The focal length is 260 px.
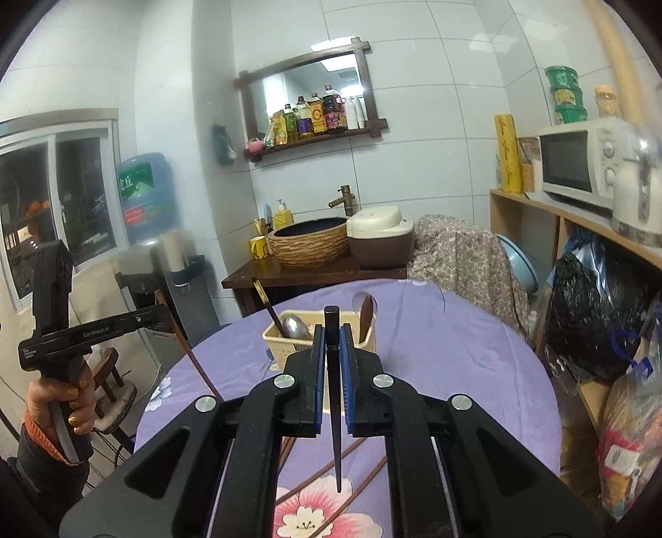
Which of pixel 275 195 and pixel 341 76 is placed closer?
pixel 341 76

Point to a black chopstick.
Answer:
(334,397)

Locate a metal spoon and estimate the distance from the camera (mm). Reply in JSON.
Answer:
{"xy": [296, 325], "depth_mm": 355}

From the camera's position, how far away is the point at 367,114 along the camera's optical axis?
1067mm

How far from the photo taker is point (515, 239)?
1.103m

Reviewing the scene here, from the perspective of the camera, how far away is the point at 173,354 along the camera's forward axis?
40.99 inches

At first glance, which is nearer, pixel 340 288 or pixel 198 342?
pixel 340 288

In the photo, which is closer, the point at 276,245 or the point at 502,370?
the point at 502,370

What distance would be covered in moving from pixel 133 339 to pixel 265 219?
979 millimetres

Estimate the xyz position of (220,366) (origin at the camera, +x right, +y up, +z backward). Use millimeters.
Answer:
(-245, -219, -495)

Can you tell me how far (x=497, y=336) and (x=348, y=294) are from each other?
40.3 cm

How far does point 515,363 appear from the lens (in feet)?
1.104

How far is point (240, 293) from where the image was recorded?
114.3 cm

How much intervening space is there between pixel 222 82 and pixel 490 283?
62.32 inches

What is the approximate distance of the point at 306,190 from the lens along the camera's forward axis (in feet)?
4.278

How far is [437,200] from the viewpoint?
117.2 centimetres

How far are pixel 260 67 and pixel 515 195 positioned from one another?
4.820ft

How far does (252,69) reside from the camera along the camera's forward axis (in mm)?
1100

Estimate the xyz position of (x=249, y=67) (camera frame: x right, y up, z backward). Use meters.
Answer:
(-0.480, 1.169, -1.096)
